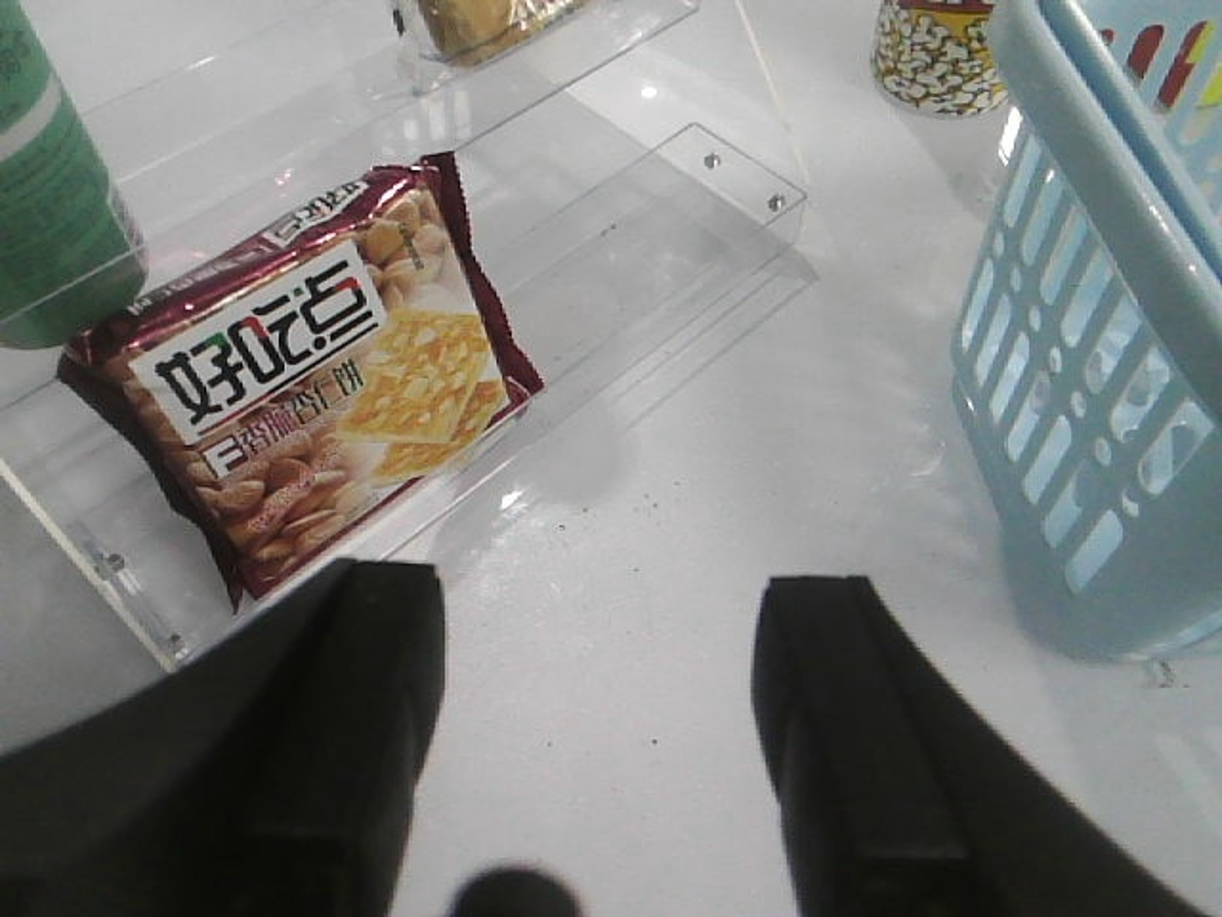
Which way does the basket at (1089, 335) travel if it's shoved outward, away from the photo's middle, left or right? right
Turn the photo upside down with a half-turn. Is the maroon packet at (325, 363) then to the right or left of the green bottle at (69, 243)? left
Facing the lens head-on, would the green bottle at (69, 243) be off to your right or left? right
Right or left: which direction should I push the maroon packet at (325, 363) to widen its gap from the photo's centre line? left
